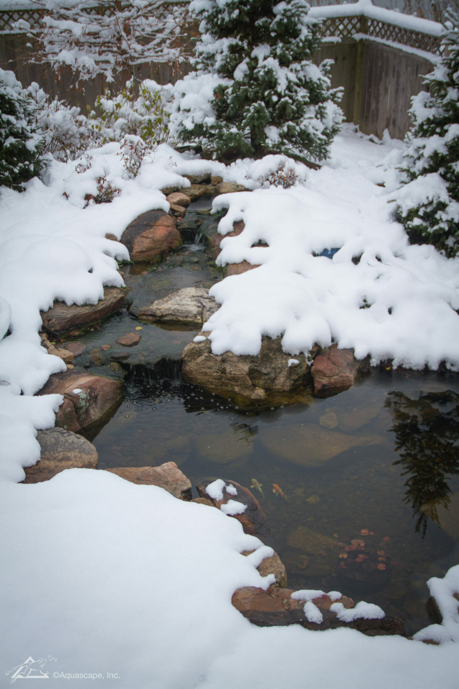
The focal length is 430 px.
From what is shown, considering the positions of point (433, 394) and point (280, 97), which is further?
point (280, 97)

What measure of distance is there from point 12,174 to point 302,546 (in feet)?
20.0

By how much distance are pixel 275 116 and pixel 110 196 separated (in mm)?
2841

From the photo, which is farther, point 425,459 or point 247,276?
point 247,276

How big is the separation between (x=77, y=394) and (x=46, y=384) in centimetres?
31

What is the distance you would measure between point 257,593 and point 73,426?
2015 mm

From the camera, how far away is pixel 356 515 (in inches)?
114

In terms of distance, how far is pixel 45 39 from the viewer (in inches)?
380

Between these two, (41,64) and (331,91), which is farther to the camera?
(41,64)

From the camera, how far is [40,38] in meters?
9.74

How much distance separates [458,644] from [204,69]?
821cm

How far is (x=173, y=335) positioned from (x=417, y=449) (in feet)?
8.34

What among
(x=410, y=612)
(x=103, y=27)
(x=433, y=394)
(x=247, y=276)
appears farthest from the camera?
(x=103, y=27)

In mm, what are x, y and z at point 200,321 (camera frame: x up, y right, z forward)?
(242, -314, 4645)

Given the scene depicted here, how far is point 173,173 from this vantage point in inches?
270

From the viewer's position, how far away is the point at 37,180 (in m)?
6.43

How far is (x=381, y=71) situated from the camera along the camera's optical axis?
894cm

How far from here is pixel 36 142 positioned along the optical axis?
20.4ft

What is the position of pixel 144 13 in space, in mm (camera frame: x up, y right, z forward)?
(7514, -1924, 9844)

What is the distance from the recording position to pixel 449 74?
4887mm

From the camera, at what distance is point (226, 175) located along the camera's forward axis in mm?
7039

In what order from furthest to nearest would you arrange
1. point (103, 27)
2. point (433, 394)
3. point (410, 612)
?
point (103, 27), point (433, 394), point (410, 612)

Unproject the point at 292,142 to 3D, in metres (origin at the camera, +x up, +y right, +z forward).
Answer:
(3.29, 1.03, 7.05)
